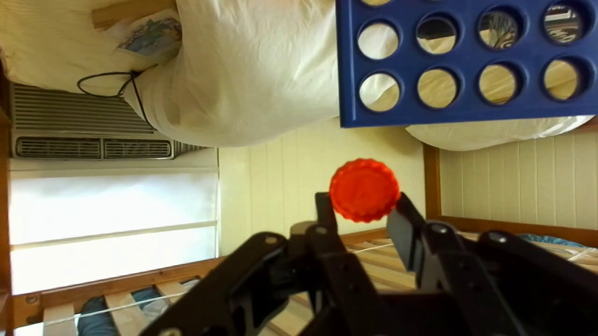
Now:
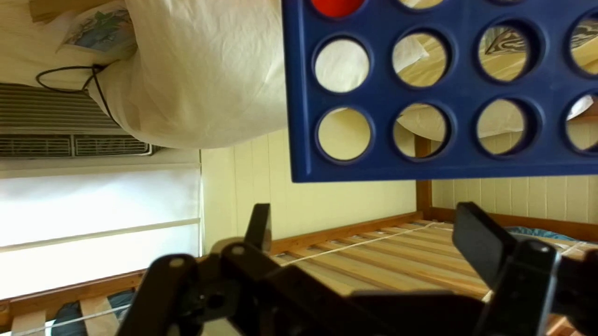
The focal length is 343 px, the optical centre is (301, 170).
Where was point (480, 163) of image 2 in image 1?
[482, 108]
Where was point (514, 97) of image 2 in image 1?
[505, 61]
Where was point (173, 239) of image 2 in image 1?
[191, 240]
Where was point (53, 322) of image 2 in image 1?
[81, 313]
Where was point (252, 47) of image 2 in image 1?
[284, 48]
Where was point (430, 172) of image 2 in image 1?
[446, 117]
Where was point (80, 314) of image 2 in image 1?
[106, 307]
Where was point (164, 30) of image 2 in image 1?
[211, 32]
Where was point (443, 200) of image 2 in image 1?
[452, 209]
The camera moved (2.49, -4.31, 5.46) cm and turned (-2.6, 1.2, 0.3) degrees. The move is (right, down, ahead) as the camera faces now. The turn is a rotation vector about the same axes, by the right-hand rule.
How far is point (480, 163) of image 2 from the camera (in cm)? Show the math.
In image 1: (482, 108)
Lens distortion: small
With the camera's turn undone = (482, 108) rotated by (2.6, -1.2, -0.3) degrees = (474, 92)
Shift in y = 92 - 163 = -71 px
Pixels from centre = 92 - 170 = -78 px
Depth = (focal length * move down - pixels from centre * move ahead) / shift = (343 * (-4.31) - (-78) * 5.46) / (-71) = (-1478.33 - (-425.88)) / (-71) = -1052.45 / (-71) = 14.8 cm
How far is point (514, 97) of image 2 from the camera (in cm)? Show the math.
In image 1: (505, 61)
Lens distortion: small
With the camera's turn undone = (505, 61) rotated by (2.6, -1.2, -0.3) degrees = (498, 44)
Shift in y = 44 - 97 = -53 px
Pixels from centre = 44 - 170 = -126 px
Depth = (focal length * move down - pixels from centre * move ahead) / shift = (343 * (-4.31) - (-126) * 5.46) / (-53) = (-1478.33 - (-687.96)) / (-53) = -790.37 / (-53) = 14.9 cm
